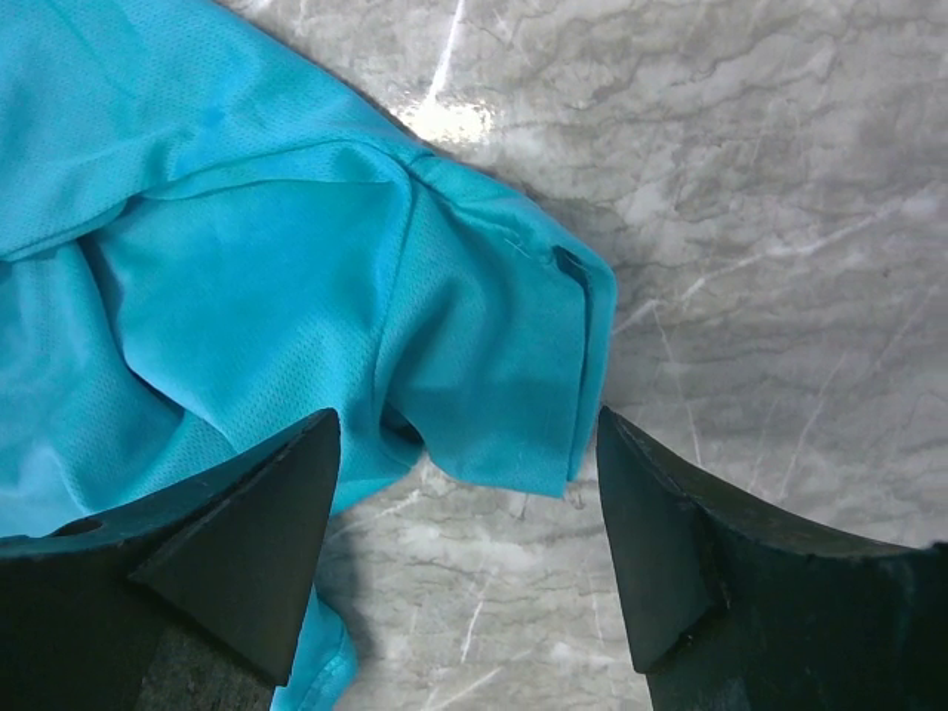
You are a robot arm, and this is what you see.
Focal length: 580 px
1. Robot self-check: advance 1 inch in gripper direction; still short of the cloth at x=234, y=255?
1) No
2) Yes
2
2. Would the gripper have to move left or right to meet the cloth?
1) right
2) left
2
